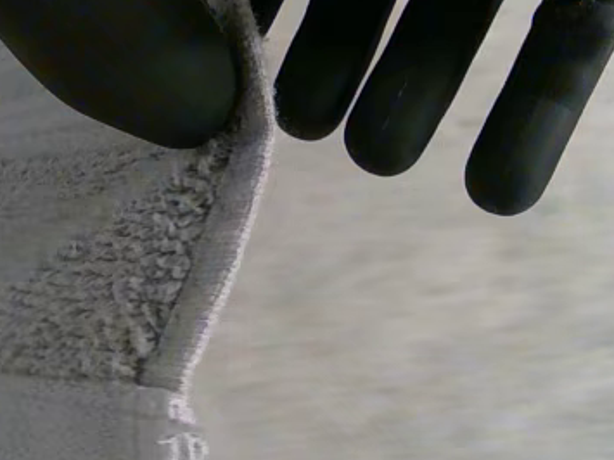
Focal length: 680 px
Query: Depth reading at the spot at pixel <298, 263>?
Result: 58.1 centimeters
Query: Estimate, in the real 3D scene, the distance from the spot at pixel <588, 134> to the spot at pixel <509, 345>.
Result: 20.6 centimeters
Query: Depth to the spot at pixel <514, 398>, please.
Result: 63.1 centimeters
Query: How far off is the spot at pixel <588, 134> from whoever took this picture?
Result: 61.9 centimeters
